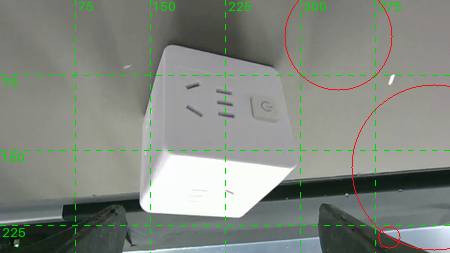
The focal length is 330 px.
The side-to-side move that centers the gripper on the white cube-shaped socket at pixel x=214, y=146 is 3mm to the left.
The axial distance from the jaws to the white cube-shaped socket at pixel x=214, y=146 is 10mm.
